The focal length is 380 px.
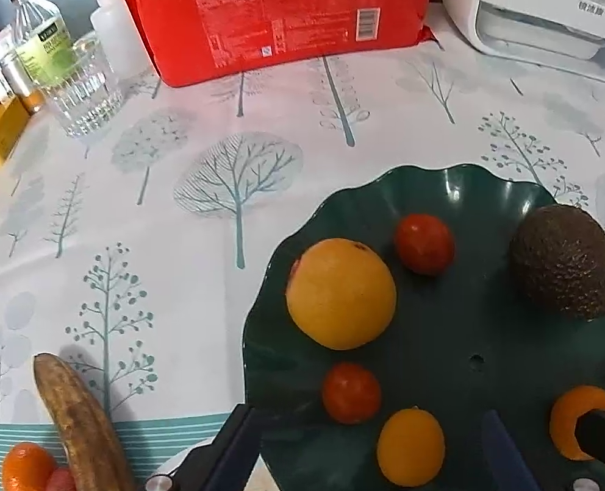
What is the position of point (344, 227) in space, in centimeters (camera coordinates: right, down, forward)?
(2.4, -1.1, 21.7)

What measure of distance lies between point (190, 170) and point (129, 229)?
66 millimetres

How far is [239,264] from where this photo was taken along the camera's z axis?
0.779 feet

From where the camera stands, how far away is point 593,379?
6.13 inches

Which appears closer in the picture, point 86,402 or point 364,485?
point 364,485

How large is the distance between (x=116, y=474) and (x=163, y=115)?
1.022 ft

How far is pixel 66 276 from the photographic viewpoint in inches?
10.08

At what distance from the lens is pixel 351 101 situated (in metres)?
0.314

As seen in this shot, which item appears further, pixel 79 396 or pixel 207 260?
pixel 207 260

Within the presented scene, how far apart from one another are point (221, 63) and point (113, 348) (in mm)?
281

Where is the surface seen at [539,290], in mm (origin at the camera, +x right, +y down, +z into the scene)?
(121, 20, 165)

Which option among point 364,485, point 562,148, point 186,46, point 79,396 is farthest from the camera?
point 186,46

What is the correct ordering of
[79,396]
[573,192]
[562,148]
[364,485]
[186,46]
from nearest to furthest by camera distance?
[364,485]
[79,396]
[573,192]
[562,148]
[186,46]

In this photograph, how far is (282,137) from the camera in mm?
296

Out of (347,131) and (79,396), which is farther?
(347,131)

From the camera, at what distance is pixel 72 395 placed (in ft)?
0.576

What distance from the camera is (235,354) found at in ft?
0.675

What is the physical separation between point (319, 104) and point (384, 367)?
0.762ft

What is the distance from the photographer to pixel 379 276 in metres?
0.166

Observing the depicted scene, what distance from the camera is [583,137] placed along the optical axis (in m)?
0.273

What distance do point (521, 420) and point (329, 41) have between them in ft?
1.204

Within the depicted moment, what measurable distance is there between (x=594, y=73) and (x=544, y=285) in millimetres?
378

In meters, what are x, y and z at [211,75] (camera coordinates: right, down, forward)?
(-0.100, -0.179, 0.358)
